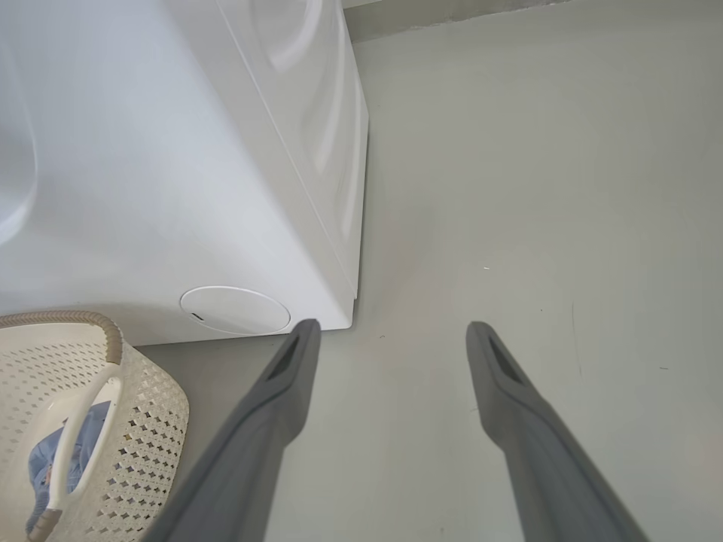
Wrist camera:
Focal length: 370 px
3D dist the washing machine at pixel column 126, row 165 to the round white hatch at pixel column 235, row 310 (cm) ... 18.1
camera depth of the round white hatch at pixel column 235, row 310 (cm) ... 37.5
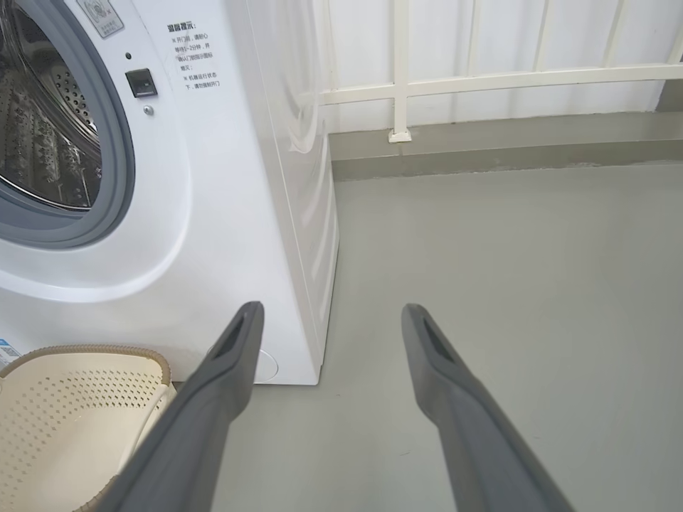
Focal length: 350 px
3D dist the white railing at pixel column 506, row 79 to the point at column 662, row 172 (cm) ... 46.7
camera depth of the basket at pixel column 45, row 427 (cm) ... 50.9
